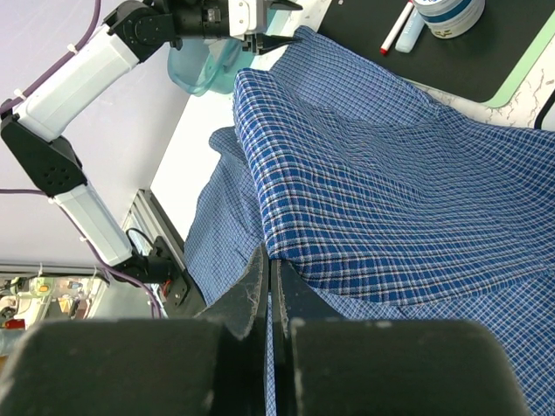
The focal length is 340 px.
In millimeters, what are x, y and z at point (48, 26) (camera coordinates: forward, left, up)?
(681, 462, 366)

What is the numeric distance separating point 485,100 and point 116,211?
94.9cm

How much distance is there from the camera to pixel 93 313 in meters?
1.089

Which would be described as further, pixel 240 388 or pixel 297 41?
pixel 297 41

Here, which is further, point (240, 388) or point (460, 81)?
point (460, 81)

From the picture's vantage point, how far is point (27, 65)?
2.284 ft

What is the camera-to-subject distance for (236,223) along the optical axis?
2.072ft

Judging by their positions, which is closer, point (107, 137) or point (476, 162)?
point (476, 162)

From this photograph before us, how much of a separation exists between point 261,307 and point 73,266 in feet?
3.656

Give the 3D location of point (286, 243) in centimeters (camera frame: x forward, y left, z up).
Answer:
(12.7, -0.3, -1.3)

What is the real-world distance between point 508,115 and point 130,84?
0.789 m

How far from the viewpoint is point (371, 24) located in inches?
20.10

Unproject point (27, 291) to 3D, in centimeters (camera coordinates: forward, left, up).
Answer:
(101.9, 75.5, -25.2)

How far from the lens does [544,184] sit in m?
0.289

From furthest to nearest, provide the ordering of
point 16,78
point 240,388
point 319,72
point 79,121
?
point 79,121 > point 16,78 > point 319,72 > point 240,388

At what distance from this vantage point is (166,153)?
917 millimetres

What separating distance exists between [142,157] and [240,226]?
19.23 inches

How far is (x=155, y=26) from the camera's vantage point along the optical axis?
475 mm

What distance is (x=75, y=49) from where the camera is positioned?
1.610 feet

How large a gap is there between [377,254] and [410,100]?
36.2 cm

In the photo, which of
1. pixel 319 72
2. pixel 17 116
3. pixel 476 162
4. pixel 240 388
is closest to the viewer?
pixel 240 388

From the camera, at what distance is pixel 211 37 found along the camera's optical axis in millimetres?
526

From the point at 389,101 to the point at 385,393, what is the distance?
0.488m
